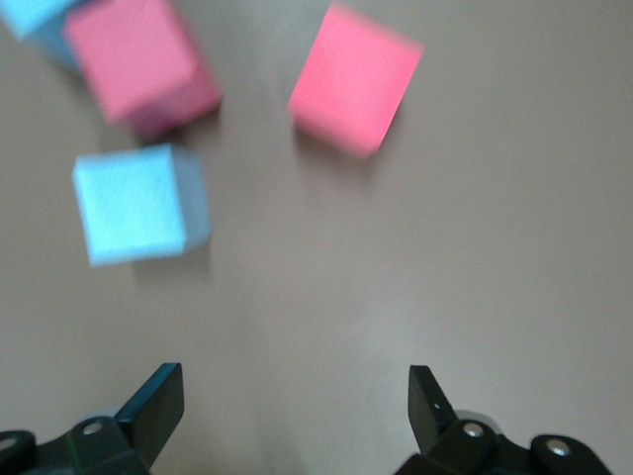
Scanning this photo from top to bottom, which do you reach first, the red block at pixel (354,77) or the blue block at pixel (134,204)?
The red block
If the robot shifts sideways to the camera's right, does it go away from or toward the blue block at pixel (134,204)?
Away from
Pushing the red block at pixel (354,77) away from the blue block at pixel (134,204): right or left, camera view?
Right
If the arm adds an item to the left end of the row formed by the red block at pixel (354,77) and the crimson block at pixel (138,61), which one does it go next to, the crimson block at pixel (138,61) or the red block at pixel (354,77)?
The crimson block
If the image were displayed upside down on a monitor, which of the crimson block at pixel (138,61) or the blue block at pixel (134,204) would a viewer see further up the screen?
The blue block
